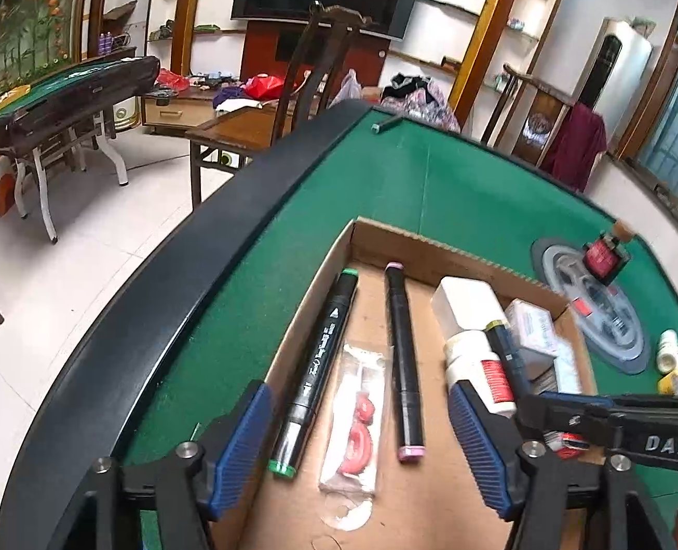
1. What is the depth value of the shallow cardboard box near (445, 253)?
A. 11.3cm
B. 22.9cm
B. 22.9cm
2. The green-capped marker near (318, 362) is how far from the camera?
A. 36.2cm
B. 79.1cm
C. 172.8cm
D. 16.6cm
D. 16.6cm
3. The shallow cardboard box near (445, 253) to the green-capped marker near (318, 362), how far?
A. 4.4cm
B. 7.5cm
C. 2.6cm
D. 12.7cm
D. 12.7cm
4. Which is the far one, the red label near (499, 382) or the point at (238, 331)?
A. the red label near (499, 382)
B. the point at (238, 331)
B. the point at (238, 331)
5. Estimate depth: the pink-capped marker near (404, 362).
A. 5.0cm
B. 17.5cm
C. 9.4cm
D. 2.7cm
B. 17.5cm
6. Camera distance of the point at (315, 120)?
A. 95.0cm
B. 48.0cm
B. 48.0cm
